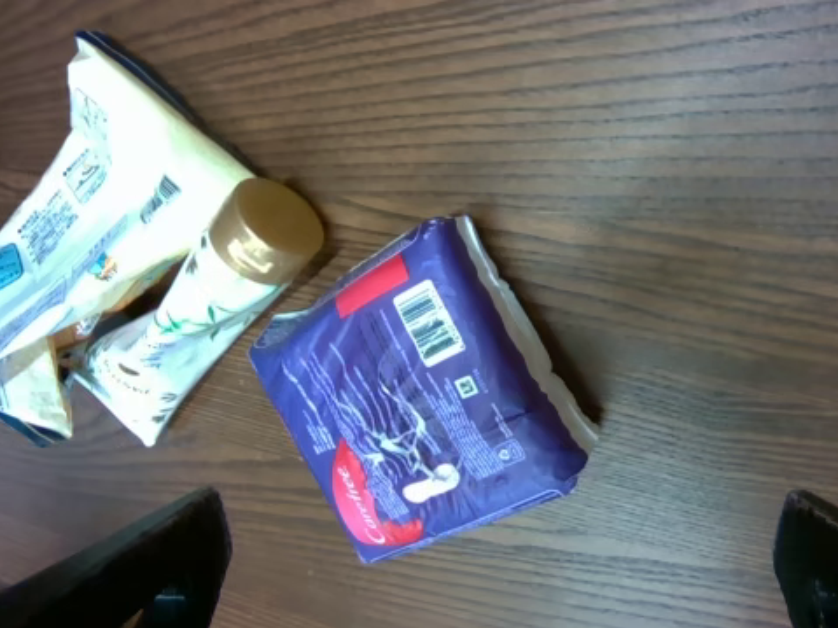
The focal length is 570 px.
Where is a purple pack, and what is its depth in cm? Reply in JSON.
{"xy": [443, 434], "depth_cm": 24.2}
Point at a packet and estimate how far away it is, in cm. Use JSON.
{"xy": [109, 221], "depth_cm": 30.5}
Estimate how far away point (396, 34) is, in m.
0.267
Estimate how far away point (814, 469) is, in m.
0.254
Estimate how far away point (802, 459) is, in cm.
25.4
